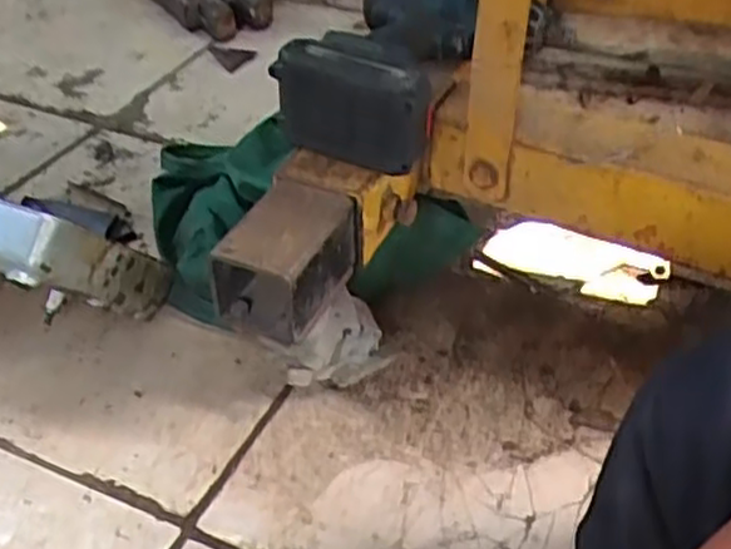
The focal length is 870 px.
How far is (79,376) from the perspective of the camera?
69.2 centimetres

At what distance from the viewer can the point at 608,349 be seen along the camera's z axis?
0.71 m

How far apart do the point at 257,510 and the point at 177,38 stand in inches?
27.84

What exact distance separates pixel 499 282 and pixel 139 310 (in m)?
0.31

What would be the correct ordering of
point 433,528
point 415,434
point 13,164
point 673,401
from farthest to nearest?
point 13,164 → point 415,434 → point 433,528 → point 673,401

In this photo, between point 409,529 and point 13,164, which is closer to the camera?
point 409,529

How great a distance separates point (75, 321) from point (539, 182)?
39.5 centimetres

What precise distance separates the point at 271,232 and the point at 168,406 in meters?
0.19

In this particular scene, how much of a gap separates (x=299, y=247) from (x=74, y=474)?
0.24m

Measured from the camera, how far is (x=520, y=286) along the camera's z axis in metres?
0.77

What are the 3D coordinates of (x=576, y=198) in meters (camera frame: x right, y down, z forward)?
(0.156, -0.056, 0.641)

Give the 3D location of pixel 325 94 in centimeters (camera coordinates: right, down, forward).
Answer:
(-2.7, -11.9, 57.3)

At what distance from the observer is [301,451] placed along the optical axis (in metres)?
0.64

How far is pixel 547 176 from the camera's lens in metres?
0.65

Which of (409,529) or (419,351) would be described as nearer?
(409,529)

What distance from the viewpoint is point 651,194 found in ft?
1.99

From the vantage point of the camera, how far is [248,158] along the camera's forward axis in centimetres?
72.8

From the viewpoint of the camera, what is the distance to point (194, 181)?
828mm

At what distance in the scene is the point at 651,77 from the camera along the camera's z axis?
1007 mm

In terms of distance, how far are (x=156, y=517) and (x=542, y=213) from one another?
363mm

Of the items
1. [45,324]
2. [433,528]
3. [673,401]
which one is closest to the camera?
[673,401]

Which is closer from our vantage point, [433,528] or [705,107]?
[433,528]

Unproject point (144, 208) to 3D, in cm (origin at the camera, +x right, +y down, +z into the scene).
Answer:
(-21.4, -6.4, 84.2)
